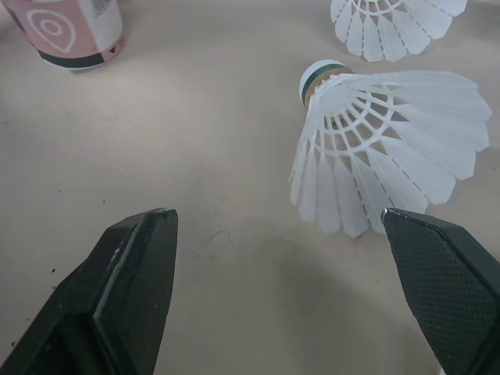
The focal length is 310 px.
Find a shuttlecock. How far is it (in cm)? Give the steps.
Location: (389, 140)
Edges: (298, 144), (474, 162)
Size in pixels = √((474 − 298)² + (162 − 144)²) = 177 px
Real size ≈ 7.2 cm
Distance from the camera = focal length × real size ÷ size in pixels = 310 × 7.2 ÷ 177 = 12.6 cm
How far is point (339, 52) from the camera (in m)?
0.171
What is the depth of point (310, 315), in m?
0.105
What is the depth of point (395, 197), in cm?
12.6
